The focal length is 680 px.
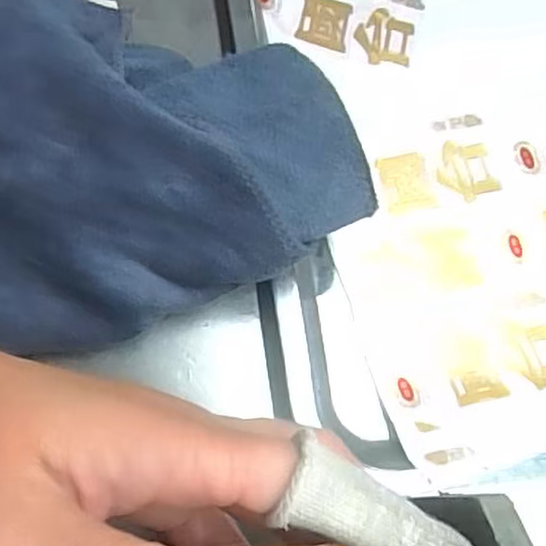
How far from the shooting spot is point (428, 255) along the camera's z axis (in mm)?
333

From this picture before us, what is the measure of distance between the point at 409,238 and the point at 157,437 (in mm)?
202

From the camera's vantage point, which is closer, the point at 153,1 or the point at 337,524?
the point at 337,524

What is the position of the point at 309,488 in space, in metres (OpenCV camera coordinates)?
(0.009, 0.055, 0.167)

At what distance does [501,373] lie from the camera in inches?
12.23

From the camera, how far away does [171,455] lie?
16.4cm

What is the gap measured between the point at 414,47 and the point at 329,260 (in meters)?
0.132

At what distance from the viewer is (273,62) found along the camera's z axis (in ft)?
0.979

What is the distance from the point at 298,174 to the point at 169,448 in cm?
14.1

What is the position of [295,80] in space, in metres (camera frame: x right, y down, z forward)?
(0.009, -0.079, 0.295)

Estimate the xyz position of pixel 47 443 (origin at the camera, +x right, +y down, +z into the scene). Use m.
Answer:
(-0.053, 0.040, 0.155)

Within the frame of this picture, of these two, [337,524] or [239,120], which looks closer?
[337,524]

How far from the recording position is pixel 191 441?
16.7 centimetres

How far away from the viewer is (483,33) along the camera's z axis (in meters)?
0.377

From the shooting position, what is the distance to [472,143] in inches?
13.97

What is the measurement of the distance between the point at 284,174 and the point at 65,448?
150mm

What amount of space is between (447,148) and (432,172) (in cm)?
1.6

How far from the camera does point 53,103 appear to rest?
0.282 metres

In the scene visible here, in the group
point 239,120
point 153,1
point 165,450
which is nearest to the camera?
point 165,450

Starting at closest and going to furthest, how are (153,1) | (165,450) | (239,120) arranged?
1. (165,450)
2. (239,120)
3. (153,1)

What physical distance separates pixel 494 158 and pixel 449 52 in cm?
6.3

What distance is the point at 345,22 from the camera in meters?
0.371

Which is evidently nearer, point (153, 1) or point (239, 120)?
point (239, 120)
